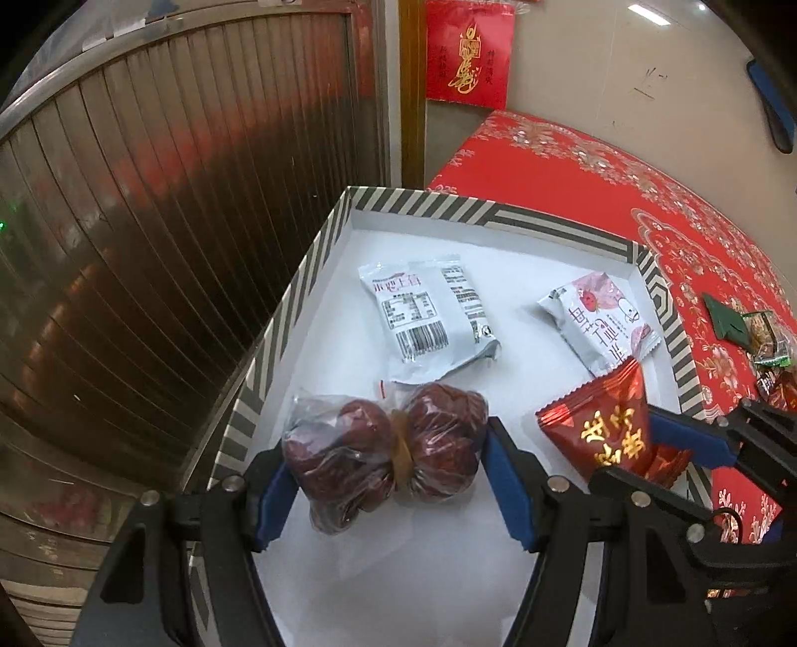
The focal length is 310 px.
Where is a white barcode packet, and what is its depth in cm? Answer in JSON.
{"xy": [433, 317], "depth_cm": 14.4}
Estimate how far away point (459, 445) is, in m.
0.094
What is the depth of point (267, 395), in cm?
12.6
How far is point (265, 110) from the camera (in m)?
0.253
